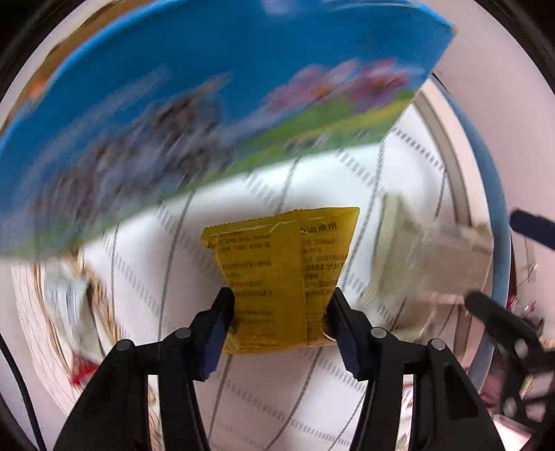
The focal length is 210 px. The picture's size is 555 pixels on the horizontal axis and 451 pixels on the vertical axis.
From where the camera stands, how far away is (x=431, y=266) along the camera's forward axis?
11.0cm

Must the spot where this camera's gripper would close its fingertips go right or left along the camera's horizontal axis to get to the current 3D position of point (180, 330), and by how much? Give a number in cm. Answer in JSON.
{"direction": "left", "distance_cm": 4.0}

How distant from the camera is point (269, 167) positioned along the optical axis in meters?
0.119

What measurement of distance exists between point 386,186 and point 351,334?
8.9 cm

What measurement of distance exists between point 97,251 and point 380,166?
0.206m

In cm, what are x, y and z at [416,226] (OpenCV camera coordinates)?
(8.5, -0.6, 11.3)

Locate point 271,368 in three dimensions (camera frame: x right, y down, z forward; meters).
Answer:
(-0.004, 0.081, 0.111)

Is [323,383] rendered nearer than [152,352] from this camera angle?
No

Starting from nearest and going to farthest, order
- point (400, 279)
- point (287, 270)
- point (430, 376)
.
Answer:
point (430, 376)
point (287, 270)
point (400, 279)

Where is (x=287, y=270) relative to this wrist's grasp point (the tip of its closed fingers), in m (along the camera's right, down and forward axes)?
(0.004, -0.020, -0.039)

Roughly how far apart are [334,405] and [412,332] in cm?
7.4

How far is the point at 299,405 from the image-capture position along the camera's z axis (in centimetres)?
10.9

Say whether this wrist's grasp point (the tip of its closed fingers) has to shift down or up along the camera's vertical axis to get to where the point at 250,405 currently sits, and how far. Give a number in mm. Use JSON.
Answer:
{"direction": "down", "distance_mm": 79}

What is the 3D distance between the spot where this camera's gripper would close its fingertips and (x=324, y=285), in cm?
4.5

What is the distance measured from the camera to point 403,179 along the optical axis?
0.117 metres

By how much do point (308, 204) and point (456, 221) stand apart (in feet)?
0.363

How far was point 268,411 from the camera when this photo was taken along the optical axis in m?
0.109

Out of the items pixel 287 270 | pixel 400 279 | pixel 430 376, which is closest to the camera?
pixel 430 376

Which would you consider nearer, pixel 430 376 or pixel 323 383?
pixel 430 376

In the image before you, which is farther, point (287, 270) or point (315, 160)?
point (315, 160)

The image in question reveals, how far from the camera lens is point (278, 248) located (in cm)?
9.1

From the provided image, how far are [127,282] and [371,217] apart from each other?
16.0cm

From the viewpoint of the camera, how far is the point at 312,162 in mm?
120

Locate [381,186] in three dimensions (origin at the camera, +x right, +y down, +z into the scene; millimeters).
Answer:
(63, -30, 117)

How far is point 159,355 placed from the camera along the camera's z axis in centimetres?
6.0

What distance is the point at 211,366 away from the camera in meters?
0.072
